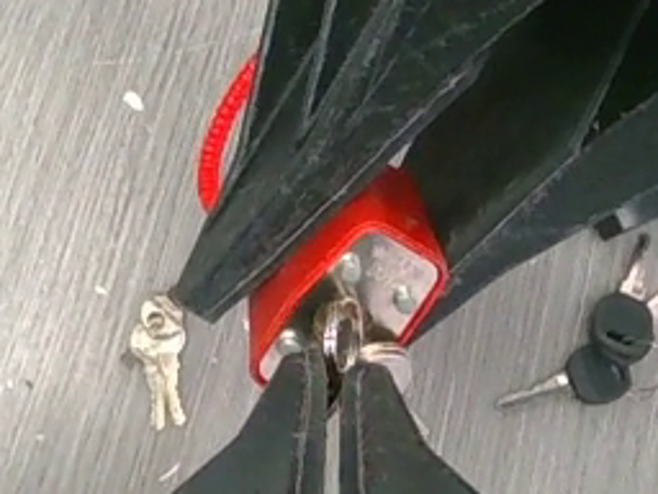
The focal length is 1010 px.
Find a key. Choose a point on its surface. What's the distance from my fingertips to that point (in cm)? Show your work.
Where the fingertips would meet: at (333, 382), depth ≈ 14.9 cm
Key: at (160, 333), depth ≈ 40.3 cm
Forward = object depth − fingertip depth = 40.3 − 14.9 = 25.4 cm
Right of the fingertips ≈ -7.3 cm
Down from the fingertips ≈ 1.1 cm
Straight-line distance = √(forward² + right² + down²) = √(25.4² + (-7.3)² + 1.1²) = 26.5 cm
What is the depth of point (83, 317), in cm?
39.9
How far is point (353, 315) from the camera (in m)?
0.153
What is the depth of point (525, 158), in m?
0.154
